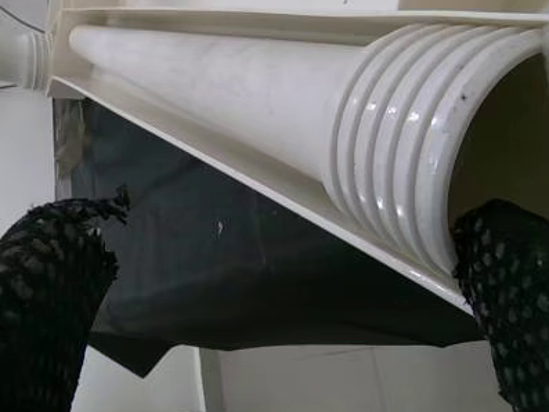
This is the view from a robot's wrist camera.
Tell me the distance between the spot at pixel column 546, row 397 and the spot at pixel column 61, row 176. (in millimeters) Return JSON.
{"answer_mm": 514}

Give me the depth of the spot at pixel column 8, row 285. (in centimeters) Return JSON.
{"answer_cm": 6.7}

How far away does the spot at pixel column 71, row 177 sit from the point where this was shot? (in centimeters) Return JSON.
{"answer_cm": 49.5}

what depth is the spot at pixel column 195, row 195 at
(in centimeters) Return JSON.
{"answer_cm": 28.1}

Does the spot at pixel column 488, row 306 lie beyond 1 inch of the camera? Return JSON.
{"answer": true}

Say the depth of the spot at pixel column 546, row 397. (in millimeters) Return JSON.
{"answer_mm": 74}

